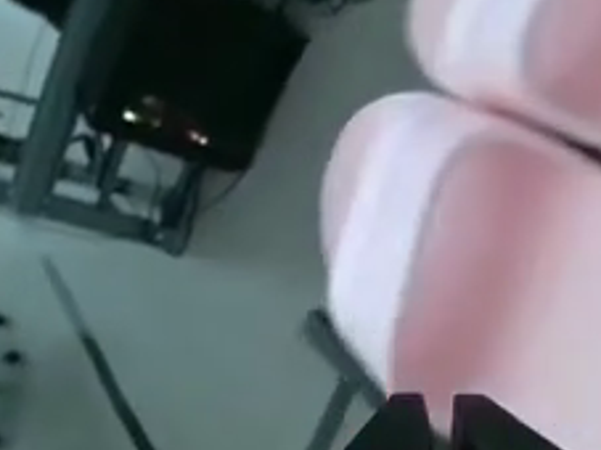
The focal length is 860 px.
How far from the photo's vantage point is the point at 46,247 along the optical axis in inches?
153.58

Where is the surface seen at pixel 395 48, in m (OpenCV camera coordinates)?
(0.235, -0.428, 2.115)

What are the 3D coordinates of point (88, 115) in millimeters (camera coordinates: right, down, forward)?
(-570, -293, 2374)

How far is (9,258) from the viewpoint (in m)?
4.28

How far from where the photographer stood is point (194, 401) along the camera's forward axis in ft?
8.25

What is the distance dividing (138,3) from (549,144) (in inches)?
85.19

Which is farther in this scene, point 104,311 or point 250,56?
point 104,311

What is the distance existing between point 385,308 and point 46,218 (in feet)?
8.11

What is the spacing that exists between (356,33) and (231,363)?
37.85 inches

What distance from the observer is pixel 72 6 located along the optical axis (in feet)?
7.87

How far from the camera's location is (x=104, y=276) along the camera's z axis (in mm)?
3301

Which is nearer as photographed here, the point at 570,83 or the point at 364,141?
the point at 570,83

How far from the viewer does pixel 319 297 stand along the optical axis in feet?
7.02

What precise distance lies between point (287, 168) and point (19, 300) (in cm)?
209.9

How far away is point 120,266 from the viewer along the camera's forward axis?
126.11 inches

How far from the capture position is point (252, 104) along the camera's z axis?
2.52 metres

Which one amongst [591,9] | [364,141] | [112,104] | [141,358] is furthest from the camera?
[141,358]

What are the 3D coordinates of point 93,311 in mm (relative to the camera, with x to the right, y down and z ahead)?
(-781, 332, 3293)

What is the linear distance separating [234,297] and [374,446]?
7.875 feet

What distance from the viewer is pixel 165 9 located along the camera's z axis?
231.1 cm

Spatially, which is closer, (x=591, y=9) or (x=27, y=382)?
(x=591, y=9)

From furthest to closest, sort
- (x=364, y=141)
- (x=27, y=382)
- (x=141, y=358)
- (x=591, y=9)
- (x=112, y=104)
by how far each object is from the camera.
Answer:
1. (x=27, y=382)
2. (x=141, y=358)
3. (x=112, y=104)
4. (x=364, y=141)
5. (x=591, y=9)

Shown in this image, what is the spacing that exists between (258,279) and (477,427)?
231.5 centimetres
